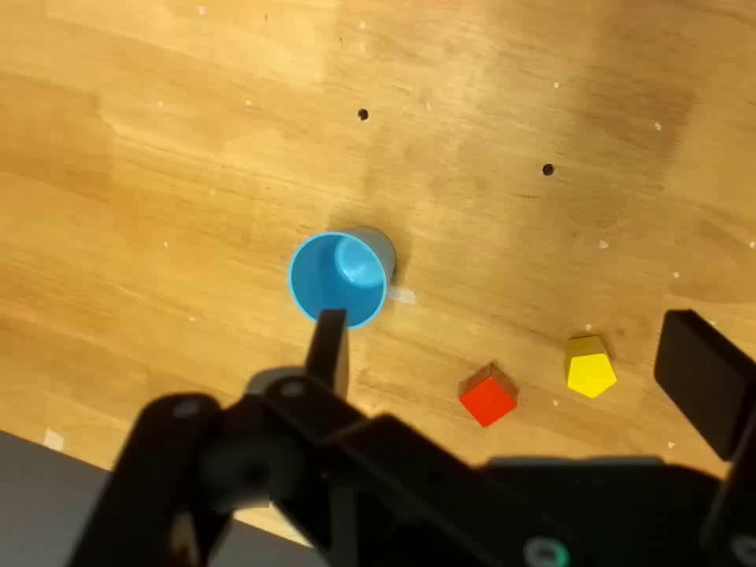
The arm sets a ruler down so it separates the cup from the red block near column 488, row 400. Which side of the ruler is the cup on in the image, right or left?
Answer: left
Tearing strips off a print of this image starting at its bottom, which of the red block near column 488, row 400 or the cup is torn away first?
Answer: the red block
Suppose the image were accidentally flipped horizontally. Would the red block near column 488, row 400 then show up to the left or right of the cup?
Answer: left
